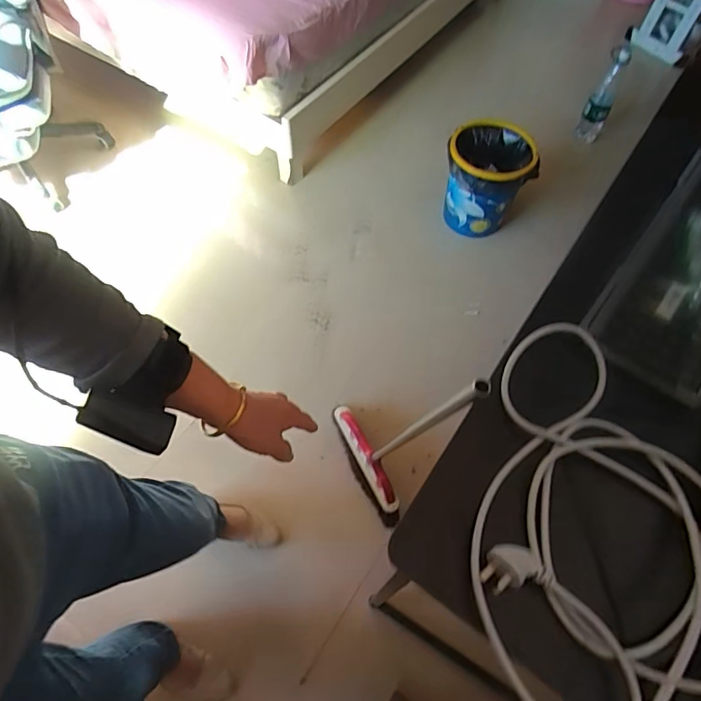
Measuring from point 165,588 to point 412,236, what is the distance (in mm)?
1250

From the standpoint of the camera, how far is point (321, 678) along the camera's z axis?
1030 mm

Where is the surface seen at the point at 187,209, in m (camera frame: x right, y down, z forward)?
(-0.681, -0.590, 1.974)

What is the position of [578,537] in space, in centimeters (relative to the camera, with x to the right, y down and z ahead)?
(24.6, 20.2, 50.8)

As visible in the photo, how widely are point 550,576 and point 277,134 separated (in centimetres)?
149.7

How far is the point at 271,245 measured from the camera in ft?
5.655

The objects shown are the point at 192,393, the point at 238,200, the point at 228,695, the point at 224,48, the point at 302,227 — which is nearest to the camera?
the point at 192,393

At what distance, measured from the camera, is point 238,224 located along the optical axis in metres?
1.926

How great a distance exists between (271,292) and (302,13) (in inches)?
32.38

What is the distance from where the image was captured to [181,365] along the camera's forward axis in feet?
1.346

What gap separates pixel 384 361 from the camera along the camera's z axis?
144.2cm

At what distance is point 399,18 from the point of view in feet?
5.158

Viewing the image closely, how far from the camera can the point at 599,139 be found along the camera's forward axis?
1694 mm

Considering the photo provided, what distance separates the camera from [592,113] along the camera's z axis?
5.321 ft

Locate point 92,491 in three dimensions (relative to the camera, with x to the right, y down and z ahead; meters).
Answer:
(-0.281, 0.153, 0.514)

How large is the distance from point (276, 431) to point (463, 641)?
79.9 cm

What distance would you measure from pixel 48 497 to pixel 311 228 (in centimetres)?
139.6

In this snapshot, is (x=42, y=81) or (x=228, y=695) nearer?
(x=228, y=695)

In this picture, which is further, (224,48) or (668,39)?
(668,39)

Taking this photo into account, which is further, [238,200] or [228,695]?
[238,200]

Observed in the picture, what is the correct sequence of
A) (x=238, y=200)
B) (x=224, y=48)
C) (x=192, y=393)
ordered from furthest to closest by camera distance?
(x=238, y=200) > (x=224, y=48) > (x=192, y=393)

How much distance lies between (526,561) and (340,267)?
3.922ft

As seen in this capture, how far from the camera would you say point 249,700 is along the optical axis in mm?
1018
